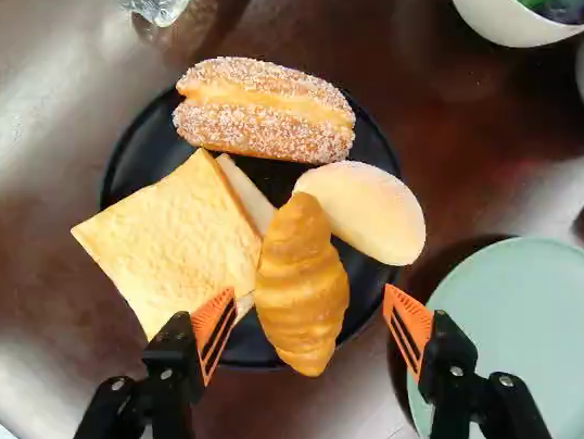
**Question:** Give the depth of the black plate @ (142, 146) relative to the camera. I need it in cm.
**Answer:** That's 22.4 centimeters.

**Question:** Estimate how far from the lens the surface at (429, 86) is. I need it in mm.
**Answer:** About 255 millimeters.

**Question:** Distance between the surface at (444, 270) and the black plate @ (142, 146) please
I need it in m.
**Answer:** Around 0.296 meters.

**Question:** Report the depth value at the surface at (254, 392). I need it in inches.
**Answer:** It's roughly 9.0 inches from the lens.

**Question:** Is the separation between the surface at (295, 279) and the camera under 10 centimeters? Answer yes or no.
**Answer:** No.

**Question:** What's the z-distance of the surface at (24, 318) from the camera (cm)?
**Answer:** Roughly 22.2 centimeters from the viewpoint.

